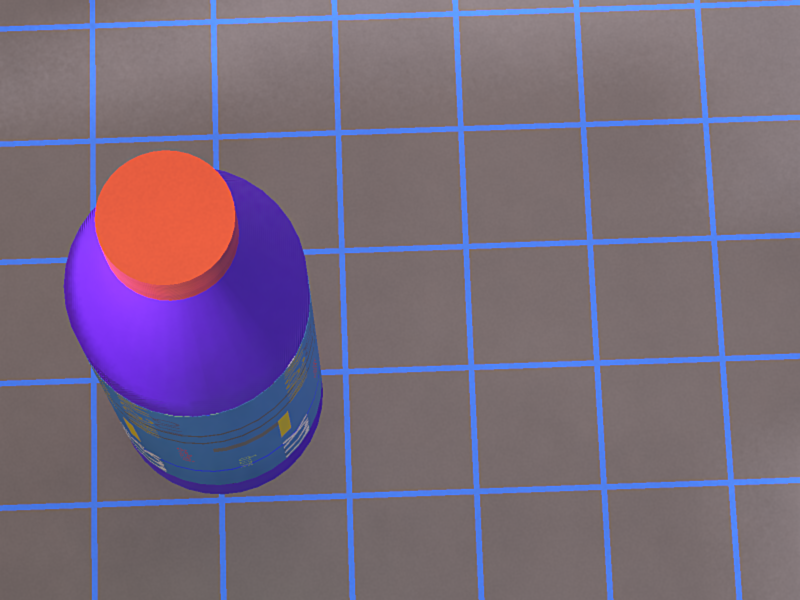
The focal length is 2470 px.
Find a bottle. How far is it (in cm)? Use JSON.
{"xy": [198, 322], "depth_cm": 54.8}
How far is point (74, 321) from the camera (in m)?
0.571
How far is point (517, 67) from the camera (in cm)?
71.8
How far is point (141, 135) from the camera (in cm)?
71.3
